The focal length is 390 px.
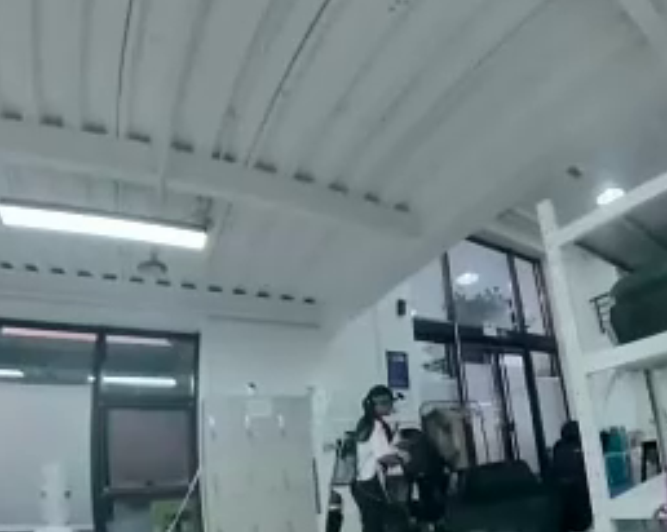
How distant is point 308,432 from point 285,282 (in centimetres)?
143.7

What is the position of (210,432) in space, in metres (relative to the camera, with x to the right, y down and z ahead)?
(-1.056, 1.294, 3.123)

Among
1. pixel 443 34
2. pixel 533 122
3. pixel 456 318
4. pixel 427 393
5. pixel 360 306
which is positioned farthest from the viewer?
pixel 456 318

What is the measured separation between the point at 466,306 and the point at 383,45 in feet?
15.621

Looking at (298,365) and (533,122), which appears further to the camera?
(298,365)

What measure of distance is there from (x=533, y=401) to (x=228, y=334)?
468.7 cm

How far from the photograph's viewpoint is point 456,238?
8.970ft

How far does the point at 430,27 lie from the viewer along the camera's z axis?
5.313 ft

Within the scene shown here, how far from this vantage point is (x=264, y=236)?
3.236 meters

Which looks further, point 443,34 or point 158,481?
point 158,481

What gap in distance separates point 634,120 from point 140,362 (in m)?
4.320

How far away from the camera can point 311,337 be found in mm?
4344

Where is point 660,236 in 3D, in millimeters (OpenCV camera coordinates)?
(1116, -160, 1069)

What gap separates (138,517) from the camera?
318.1 centimetres

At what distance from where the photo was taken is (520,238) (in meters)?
6.582

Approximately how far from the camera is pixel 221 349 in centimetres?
394.0

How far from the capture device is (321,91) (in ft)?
6.525

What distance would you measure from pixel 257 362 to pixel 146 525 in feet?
6.076

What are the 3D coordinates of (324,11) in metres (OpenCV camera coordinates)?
(-0.095, -1.059, 1.608)

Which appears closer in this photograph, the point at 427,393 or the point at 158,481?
the point at 158,481

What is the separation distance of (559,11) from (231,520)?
3844 mm

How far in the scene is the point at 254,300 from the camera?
4205 millimetres

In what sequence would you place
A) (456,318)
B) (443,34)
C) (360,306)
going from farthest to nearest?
(456,318) → (360,306) → (443,34)
